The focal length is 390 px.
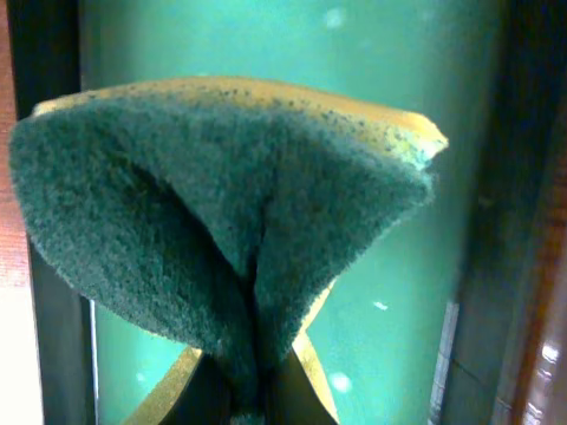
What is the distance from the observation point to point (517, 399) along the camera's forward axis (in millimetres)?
197

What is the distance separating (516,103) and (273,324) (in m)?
0.136

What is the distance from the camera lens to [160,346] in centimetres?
18.8

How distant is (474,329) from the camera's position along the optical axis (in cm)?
17.2

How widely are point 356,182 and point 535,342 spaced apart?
0.181 metres

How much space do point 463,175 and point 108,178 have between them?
0.502 feet

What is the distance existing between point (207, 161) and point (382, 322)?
0.486ft

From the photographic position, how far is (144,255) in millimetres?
70

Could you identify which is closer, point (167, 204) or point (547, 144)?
point (167, 204)

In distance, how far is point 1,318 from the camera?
187mm

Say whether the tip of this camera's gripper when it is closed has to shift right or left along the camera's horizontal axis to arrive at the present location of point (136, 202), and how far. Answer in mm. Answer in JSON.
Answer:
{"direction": "left", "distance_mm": 18}

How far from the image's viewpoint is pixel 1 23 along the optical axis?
0.529 feet

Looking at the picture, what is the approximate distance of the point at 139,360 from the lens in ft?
0.620

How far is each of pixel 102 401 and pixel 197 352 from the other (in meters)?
0.156

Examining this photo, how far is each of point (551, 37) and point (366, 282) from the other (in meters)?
0.116

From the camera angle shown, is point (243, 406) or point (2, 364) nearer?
point (243, 406)

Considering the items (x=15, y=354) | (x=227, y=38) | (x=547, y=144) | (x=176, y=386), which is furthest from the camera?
(x=15, y=354)

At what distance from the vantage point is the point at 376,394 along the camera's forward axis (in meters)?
0.195

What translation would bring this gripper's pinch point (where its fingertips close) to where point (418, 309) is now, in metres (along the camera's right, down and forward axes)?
(0.072, 0.012, 0.091)

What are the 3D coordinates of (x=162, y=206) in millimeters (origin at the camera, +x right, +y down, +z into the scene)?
(-23, -1, 70)

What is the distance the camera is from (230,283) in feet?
0.243

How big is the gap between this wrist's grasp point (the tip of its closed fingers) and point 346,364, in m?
0.113

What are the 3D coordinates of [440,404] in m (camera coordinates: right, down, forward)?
(0.076, 0.094, 0.192)

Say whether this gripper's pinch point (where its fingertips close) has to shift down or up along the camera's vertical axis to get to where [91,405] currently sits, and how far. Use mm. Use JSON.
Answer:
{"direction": "down", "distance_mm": 65}

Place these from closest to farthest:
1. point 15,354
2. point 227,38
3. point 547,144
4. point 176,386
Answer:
point 176,386
point 547,144
point 227,38
point 15,354

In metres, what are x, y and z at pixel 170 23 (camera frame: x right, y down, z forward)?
(-0.048, -0.081, 0.159)

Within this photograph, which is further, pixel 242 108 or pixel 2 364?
pixel 2 364
